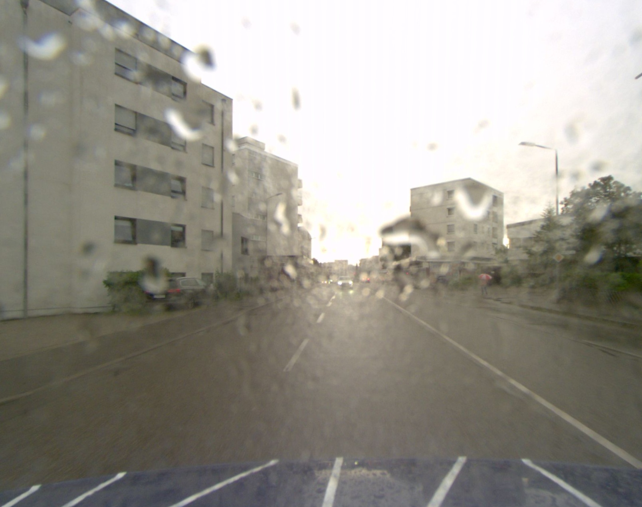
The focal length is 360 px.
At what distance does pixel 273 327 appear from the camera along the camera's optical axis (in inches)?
459

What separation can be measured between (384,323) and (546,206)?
34135mm

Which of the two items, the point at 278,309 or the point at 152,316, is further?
the point at 278,309

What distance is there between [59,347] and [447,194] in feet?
189

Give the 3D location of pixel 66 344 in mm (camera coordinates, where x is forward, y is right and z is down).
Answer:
(9183, -6210, 2265)

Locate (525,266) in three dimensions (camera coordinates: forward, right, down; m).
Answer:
(40.38, 23.49, 1.49)

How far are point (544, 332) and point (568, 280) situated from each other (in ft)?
35.9

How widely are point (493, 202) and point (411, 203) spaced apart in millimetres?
13830

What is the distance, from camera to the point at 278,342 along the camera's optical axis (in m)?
9.16

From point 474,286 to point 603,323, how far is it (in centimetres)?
2437

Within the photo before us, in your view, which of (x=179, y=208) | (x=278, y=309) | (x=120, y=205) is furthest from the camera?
(x=179, y=208)

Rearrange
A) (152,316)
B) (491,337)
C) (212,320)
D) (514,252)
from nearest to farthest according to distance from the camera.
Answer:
(491,337) < (212,320) < (152,316) < (514,252)

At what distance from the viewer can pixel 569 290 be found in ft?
58.8

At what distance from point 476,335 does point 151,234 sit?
17708 mm

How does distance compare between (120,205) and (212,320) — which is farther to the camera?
(120,205)

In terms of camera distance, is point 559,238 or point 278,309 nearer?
point 278,309

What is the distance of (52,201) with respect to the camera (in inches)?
703

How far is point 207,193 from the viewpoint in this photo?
24813 mm

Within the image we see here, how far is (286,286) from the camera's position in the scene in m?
41.5

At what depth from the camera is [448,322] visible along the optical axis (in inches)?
465

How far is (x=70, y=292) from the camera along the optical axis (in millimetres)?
18055

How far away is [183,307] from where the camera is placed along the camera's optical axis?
51.6 feet

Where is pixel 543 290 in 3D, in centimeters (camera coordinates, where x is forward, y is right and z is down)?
(2982, 1905, 320)
